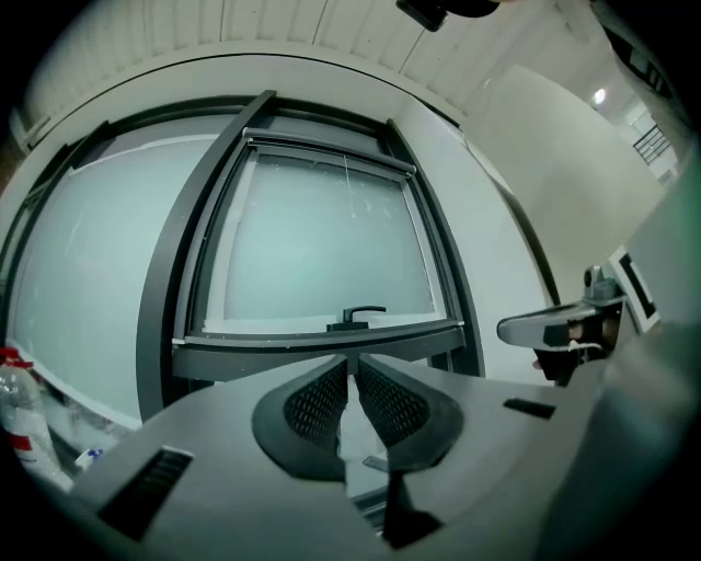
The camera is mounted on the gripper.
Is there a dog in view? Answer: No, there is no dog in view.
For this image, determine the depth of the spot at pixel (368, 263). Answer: 56.5 cm
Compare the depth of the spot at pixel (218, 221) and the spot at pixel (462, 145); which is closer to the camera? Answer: The spot at pixel (218, 221)
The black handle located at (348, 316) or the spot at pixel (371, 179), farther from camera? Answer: The spot at pixel (371, 179)
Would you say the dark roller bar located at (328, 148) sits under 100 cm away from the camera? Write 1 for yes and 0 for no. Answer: 1
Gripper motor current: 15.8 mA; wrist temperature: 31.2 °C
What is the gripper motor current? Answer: It is 15.8 mA.
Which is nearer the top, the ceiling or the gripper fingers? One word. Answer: Ceiling
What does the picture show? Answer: A fisheye view past a gripper's dark, textured fingers shows a dark-framed window with frosted-looking panes, pale walls and a white panelled ceiling.
